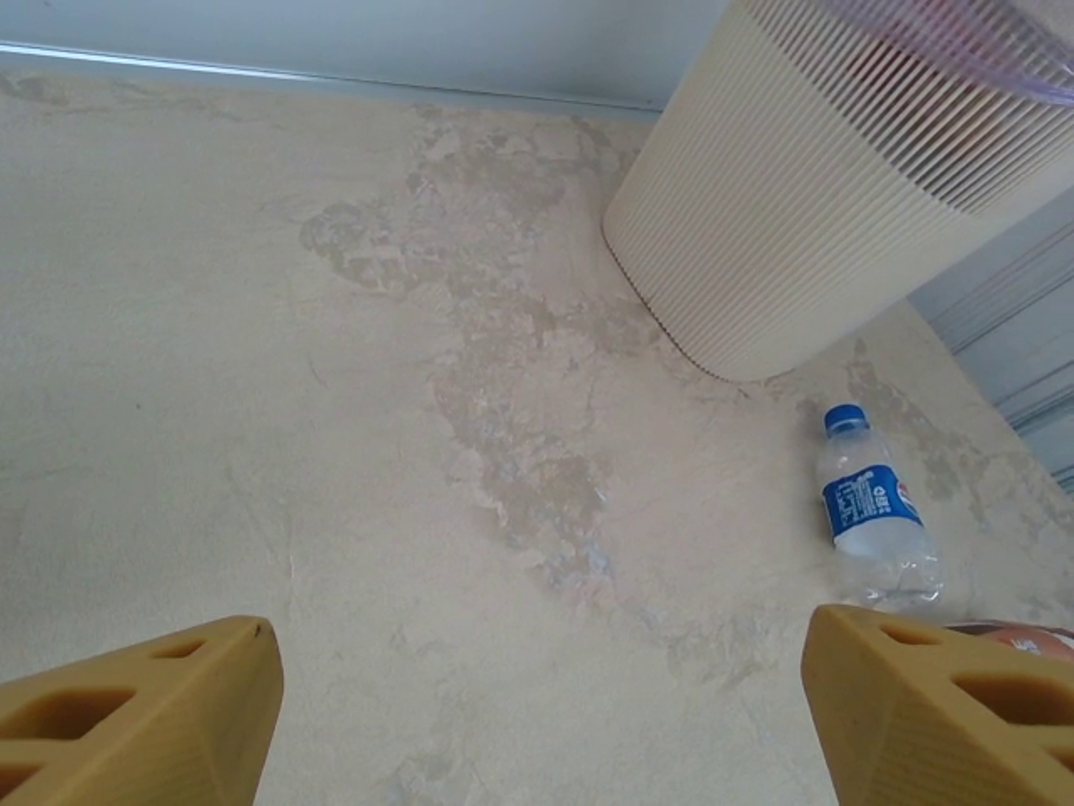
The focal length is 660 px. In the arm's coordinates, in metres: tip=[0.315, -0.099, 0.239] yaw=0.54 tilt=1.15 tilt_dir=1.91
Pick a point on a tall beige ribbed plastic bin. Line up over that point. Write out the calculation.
Tall beige ribbed plastic bin: pixel (844, 143)
Where the gripper would land: (301, 801)
Gap right in the picture ≈ 0.203 m
Gap up in the picture ≈ 0.308 m
Picture right, in the arm's axes = (cos(yaw), sin(yaw)) = (cos(0.54), sin(0.54)) = (0.858, 0.514)
Picture up, in the arm's axes = (-sin(yaw), cos(yaw)) = (-0.514, 0.858)
Move = gap right * picture right + gap up * picture up = 0.203 * (0.858, 0.514) + 0.308 * (-0.514, 0.858) = (0.016, 0.369) m
New position = tip + move = (0.315, -0.099) + (0.016, 0.369) = (0.331, 0.270) m
Distance to move = sqrt(0.016^2 + 0.369^2) = 0.369 m
Lined up before moving (within 0.02 m)? 0.369 >= 0.02, so no
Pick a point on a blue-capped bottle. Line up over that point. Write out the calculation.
Blue-capped bottle: pixel (890, 561)
Where the gripper would land: (301, 801)
Gap right in the picture ≈ 0.334 m
Gap up in the picture ≈ 0.144 m
Picture right, in the arm's axes = (cos(yaw), sin(yaw)) = (cos(0.54), sin(0.54)) = (0.858, 0.514)
Picture up, in the arm's axes = (-sin(yaw), cos(yaw)) = (-0.514, 0.858)
Move = gap right * picture right + gap up * picture up = 0.334 * (0.858, 0.514) + 0.144 * (-0.514, 0.858) = (0.213, 0.295) m
New position = tip + move = (0.315, -0.099) + (0.213, 0.295) = (0.528, 0.196) m
Distance to move = sqrt(0.213^2 + 0.295^2) = 0.364 m
Lined up before moving (within 0.02 m)? 0.364 >= 0.02, so no
